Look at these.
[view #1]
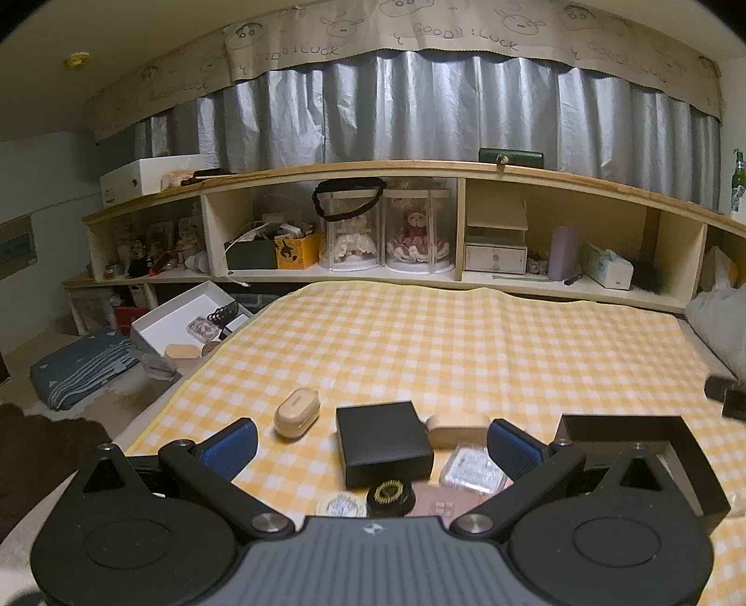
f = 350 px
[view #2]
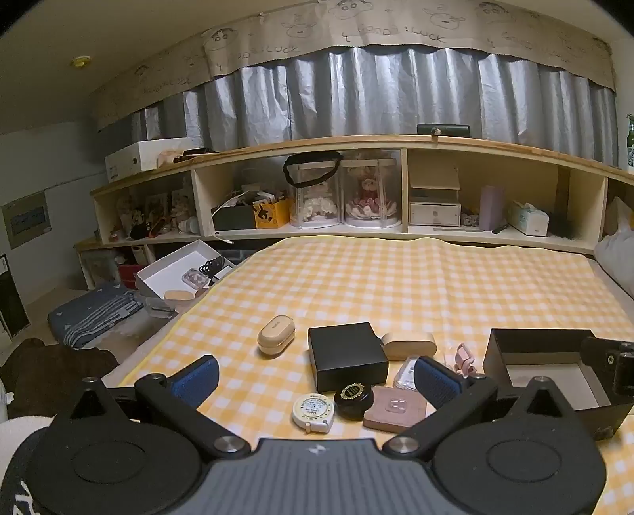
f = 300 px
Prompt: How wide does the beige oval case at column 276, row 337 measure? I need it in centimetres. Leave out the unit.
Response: 4.8

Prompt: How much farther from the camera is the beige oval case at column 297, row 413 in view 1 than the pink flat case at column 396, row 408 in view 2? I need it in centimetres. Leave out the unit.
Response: 9.0

